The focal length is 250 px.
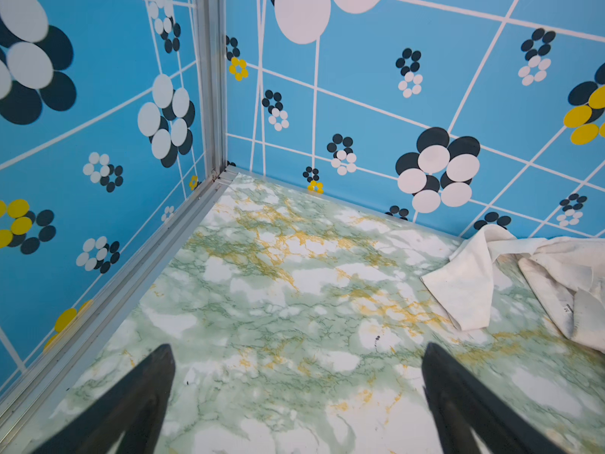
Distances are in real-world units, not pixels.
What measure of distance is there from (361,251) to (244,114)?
35.4 cm

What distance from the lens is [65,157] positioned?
0.879 ft

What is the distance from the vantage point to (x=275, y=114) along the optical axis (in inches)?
20.03

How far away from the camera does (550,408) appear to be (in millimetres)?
348

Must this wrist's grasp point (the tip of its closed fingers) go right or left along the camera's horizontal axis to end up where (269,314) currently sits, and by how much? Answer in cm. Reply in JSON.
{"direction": "left", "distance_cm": 4.3}

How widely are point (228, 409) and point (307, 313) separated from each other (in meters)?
0.14

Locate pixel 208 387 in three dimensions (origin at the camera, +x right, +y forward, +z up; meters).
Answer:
(-0.105, 0.292, -0.167)

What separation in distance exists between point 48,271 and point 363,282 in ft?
1.38

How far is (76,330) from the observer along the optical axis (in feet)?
1.09

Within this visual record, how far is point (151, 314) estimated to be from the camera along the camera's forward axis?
0.33 meters

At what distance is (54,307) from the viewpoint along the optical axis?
1.029ft

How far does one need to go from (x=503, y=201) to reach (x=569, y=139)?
0.14 meters

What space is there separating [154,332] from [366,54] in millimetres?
497

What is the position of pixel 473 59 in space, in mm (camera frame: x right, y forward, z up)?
(267, 388, 244)

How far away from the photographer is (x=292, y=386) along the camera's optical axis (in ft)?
1.01

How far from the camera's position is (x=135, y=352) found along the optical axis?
0.30 metres

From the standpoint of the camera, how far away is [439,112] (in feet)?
1.46

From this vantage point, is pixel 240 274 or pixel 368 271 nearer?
pixel 240 274

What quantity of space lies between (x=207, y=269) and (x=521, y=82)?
21.97 inches

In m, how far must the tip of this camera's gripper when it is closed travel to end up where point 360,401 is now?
0.27

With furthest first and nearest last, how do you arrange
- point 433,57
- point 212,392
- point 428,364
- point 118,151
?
point 433,57 > point 118,151 > point 212,392 > point 428,364

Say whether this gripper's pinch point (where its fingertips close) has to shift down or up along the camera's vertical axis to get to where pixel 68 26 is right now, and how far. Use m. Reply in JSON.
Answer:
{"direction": "up", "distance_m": 0.228}

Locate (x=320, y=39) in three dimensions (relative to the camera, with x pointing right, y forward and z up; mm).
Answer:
(30, 412, 297)

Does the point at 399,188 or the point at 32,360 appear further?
the point at 399,188

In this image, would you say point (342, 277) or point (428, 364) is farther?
point (342, 277)

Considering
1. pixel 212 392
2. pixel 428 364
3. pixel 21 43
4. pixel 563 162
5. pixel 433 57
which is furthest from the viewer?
pixel 563 162

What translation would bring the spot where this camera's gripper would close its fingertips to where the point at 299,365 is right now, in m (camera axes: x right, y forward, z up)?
(-0.001, 0.229, -0.115)
